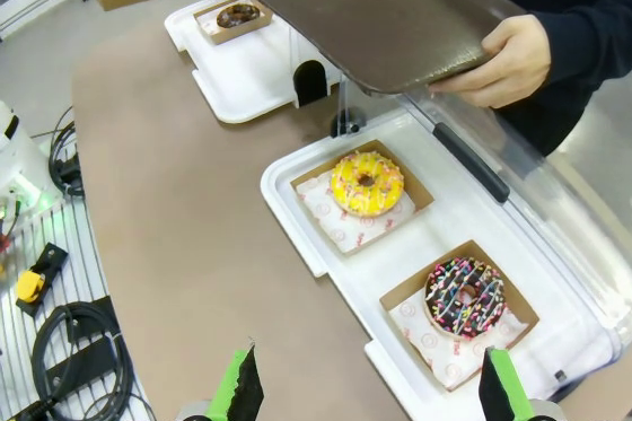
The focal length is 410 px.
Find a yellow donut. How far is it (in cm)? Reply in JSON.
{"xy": [367, 183], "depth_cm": 52.4}
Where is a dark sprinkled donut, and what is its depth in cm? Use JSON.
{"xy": [237, 14], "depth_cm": 73.1}
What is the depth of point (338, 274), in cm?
47.5
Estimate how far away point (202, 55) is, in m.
0.700
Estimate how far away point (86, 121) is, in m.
0.632
